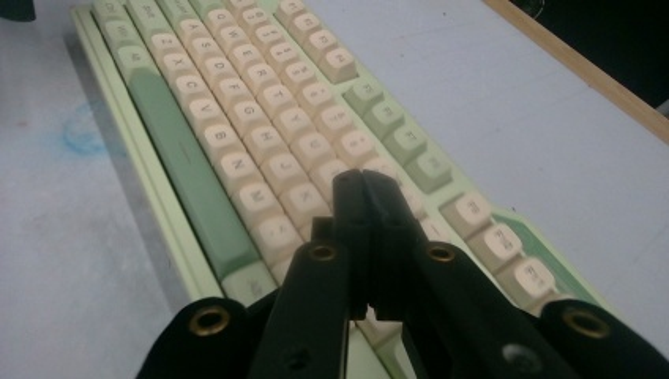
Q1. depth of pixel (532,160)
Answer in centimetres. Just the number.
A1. 24.8

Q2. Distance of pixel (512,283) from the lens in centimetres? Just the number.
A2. 14.4

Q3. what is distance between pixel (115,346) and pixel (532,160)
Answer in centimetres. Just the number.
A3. 26.9

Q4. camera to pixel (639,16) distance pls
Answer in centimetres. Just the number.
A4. 127.2

